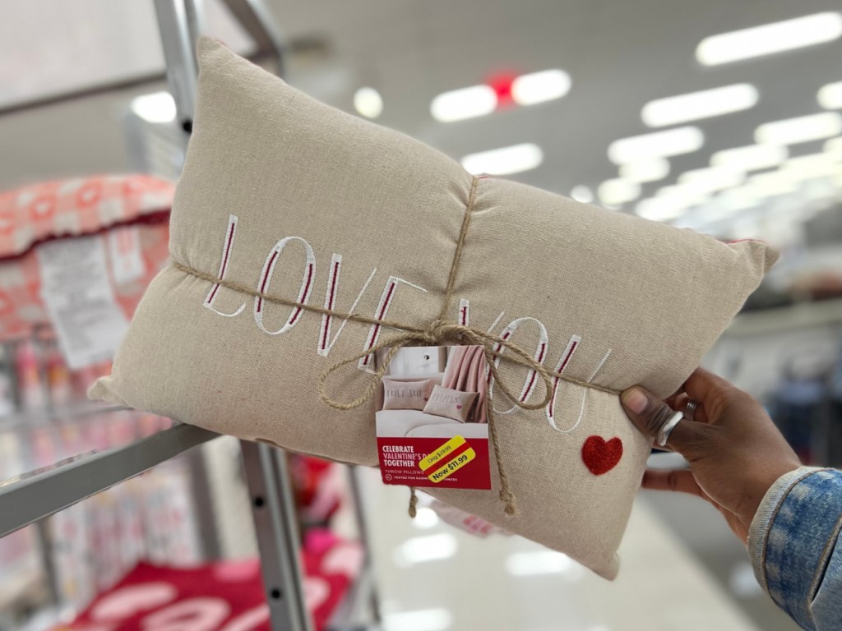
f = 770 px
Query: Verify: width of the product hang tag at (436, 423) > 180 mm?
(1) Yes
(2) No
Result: 2
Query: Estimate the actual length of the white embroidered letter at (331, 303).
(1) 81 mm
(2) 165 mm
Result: 1
